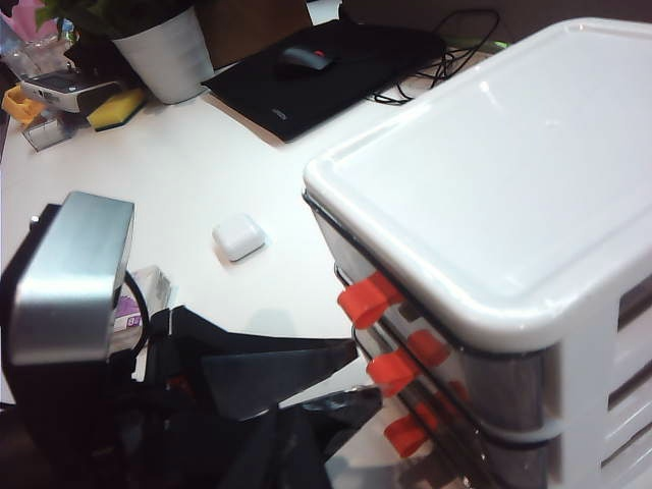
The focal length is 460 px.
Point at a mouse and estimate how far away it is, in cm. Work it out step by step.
Position in the image: (297, 60)
Edges: (304, 47), (304, 74)
Span in the image = 74 − 47 = 27 px
Actual span ≈ 4.4 cm
Distance = focal length × actual span ÷ span in the image = 460 × 4.4 ÷ 27 = 75.0 cm
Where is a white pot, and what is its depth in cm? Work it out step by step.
Position in the image: (168, 53)
Edges: (139, 74), (205, 46)
Span in the image = √((205 − 139)² + (74 − 46)²) = 72 px
Actual span ≈ 13.0 cm
Distance = focal length × actual span ÷ span in the image = 460 × 13.0 ÷ 72 = 83.1 cm
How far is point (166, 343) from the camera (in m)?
0.206
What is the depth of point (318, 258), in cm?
40.8
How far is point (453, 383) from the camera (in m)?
0.154
